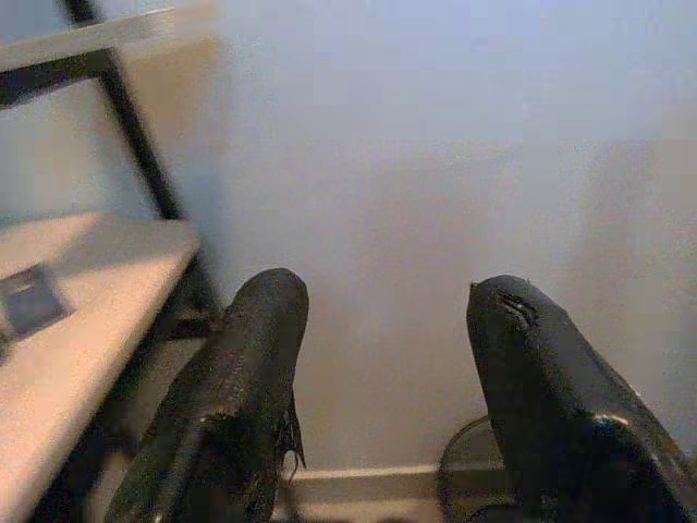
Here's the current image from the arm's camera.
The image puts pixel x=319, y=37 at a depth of 16.9 in.
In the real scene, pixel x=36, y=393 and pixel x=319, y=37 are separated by 14.9 in, point to point.
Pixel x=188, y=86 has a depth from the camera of 17.7 in.
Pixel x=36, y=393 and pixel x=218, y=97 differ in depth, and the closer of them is pixel x=36, y=393.
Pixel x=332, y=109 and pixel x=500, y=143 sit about 7.4 in from each other.
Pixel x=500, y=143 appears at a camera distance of 19.2 in.
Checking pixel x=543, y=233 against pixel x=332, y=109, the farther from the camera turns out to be pixel x=543, y=233.
